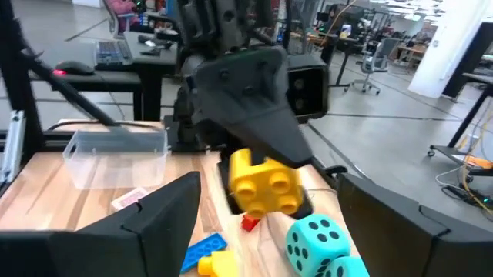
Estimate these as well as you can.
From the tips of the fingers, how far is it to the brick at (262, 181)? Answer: Measured from the fingertips, the brick at (262, 181) is 0.010 meters away.
